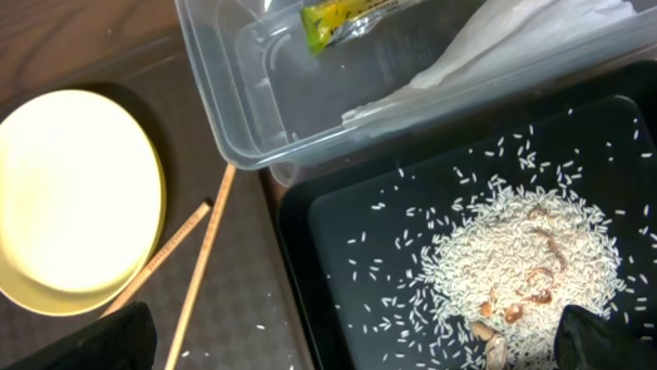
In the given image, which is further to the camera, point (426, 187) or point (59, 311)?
point (59, 311)

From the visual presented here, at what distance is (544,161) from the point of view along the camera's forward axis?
0.279 meters

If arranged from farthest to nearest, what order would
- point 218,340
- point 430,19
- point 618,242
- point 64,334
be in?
point 64,334 > point 218,340 > point 430,19 > point 618,242

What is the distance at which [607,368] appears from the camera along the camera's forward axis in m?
0.073

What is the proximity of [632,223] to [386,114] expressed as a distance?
0.604 ft

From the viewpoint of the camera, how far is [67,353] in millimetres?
76

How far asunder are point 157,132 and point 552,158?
313mm

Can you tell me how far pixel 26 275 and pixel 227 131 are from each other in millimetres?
277

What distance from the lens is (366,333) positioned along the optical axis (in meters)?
0.300

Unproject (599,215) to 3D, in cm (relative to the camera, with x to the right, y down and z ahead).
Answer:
(18.7, 2.1, 26.8)

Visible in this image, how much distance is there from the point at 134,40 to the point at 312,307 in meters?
0.276

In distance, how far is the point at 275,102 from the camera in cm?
32.9

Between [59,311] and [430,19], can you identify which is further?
[59,311]

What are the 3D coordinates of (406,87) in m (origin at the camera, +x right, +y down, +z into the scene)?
(0.055, -0.069, 0.284)

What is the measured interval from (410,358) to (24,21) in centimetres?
45.3

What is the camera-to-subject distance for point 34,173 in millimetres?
378

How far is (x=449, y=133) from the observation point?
0.954ft

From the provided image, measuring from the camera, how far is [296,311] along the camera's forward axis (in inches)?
12.29

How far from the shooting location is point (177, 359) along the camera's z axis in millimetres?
334

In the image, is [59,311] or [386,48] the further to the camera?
[59,311]

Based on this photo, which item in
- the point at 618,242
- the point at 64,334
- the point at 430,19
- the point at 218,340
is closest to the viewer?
the point at 618,242

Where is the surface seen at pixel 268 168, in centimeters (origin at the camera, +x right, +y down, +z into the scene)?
(-4.7, -1.3, 32.8)

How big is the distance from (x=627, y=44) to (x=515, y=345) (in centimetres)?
21.3
